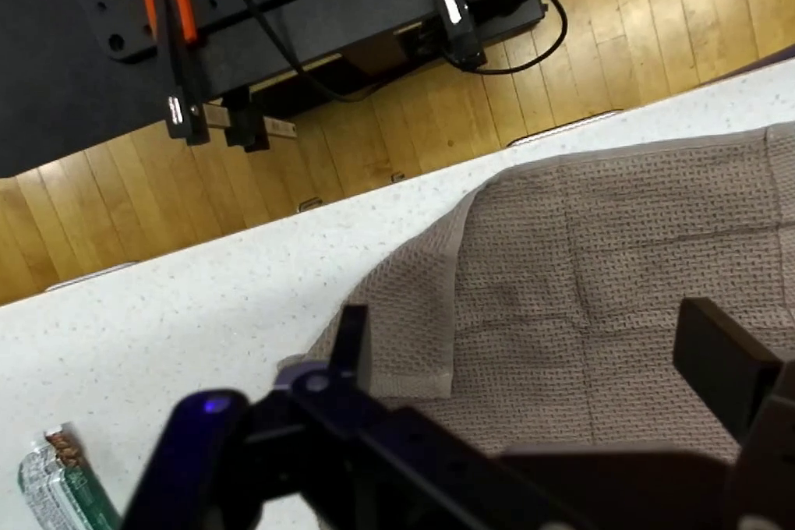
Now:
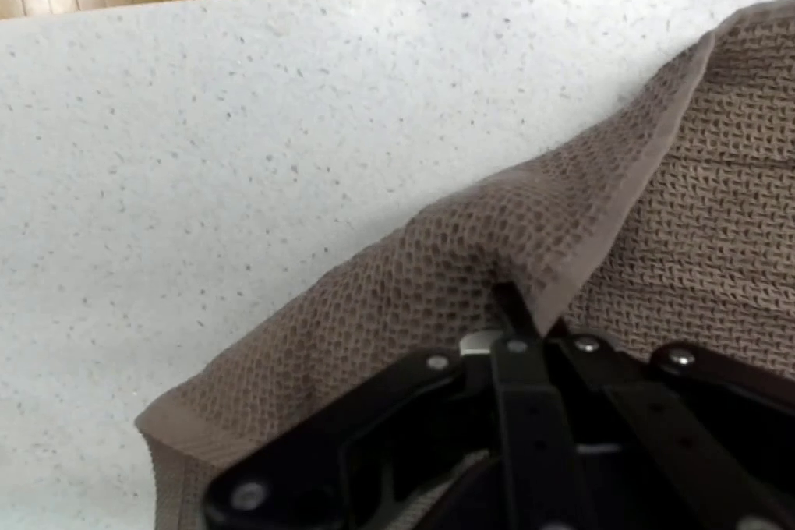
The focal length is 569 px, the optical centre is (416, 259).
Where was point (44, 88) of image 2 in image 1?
[198, 294]
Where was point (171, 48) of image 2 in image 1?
[279, 251]
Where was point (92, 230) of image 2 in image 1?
[246, 378]
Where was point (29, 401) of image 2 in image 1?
hidden
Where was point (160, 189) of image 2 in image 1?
[288, 341]
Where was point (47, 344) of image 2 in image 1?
hidden
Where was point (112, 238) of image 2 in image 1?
[261, 380]
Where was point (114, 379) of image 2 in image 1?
hidden
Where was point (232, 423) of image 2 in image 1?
hidden
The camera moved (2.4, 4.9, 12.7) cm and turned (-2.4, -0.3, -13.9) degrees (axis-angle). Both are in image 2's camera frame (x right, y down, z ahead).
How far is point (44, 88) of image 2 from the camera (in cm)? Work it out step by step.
In image 1: (198, 294)
Lens distortion: small
With the camera's turn undone = (198, 294) rotated by (2.4, 0.3, 13.9) degrees = (202, 217)
Disparity in x = 202 - 44 = 158 px
Pixels from centre = 202 - 416 = -214 px
Depth = (focal length · move right - pixels from centre · move ahead) / disparity = (569 · 2.4 - (-214) · 12.7) / 158 = (1365.6 - (-2717.8)) / 158 = 4083.4 / 158 = 25.8 cm
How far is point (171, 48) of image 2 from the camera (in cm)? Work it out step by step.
In image 1: (279, 251)
Lens distortion: small
With the camera's turn undone = (279, 251) rotated by (2.4, 0.3, 13.9) degrees = (291, 195)
Disparity in y = 195 - 48 = 147 px
Pixels from centre = 195 - 259 = -64 px
Depth = (focal length · move down - pixels from centre · move ahead) / disparity = (569 · 4.9 - (-64) · 12.7) / 147 = (2788.1 - (-812.8)) / 147 = 3600.9 / 147 = 24.5 cm
